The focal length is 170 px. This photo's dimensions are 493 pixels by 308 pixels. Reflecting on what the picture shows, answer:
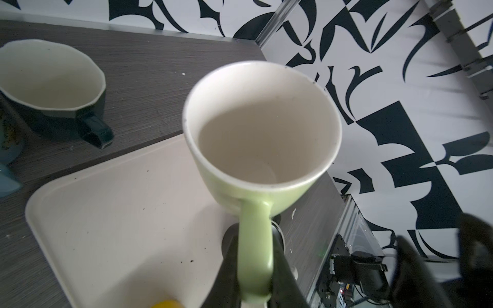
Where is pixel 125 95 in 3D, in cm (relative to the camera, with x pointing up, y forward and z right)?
(9.2, 33.0, -24.5)

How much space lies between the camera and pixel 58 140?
25.2cm

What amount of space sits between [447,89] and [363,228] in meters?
0.52

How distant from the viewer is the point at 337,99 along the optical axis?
64.8 cm

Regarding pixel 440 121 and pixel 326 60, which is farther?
pixel 326 60

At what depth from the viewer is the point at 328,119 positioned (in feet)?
0.32

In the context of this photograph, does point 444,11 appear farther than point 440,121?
No

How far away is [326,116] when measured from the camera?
10.0 cm

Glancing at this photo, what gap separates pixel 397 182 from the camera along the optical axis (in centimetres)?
61.3

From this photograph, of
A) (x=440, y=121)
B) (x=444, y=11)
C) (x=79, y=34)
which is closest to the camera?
(x=79, y=34)

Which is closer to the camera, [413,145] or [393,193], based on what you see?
[413,145]

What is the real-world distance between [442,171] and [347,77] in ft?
1.32

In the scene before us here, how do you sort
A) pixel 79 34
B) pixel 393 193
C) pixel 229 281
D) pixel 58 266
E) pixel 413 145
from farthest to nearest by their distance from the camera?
pixel 393 193 → pixel 413 145 → pixel 79 34 → pixel 58 266 → pixel 229 281

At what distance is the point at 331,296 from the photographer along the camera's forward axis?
0.45 meters

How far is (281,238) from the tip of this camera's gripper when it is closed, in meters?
0.29

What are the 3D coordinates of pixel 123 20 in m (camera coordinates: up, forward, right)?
(0.271, 0.392, -0.295)

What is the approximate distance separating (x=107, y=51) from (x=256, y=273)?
455 mm

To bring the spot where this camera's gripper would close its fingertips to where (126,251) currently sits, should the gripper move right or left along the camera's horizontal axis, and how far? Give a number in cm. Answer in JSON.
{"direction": "left", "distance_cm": 18.7}

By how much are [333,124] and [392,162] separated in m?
0.68

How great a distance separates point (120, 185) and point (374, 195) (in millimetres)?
806

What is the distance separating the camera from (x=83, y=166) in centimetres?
25.9

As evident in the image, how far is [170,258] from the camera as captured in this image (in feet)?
0.93

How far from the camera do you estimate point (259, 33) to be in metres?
0.71

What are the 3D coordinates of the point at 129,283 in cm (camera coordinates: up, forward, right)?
(-18.2, 24.4, -17.6)

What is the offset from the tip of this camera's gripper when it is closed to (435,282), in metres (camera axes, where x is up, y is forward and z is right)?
(-0.020, 0.002, 0.103)

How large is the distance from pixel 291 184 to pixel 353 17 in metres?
0.69

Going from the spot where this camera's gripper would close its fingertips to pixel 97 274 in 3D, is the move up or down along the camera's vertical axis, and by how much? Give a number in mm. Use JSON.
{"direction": "down", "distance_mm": 107}
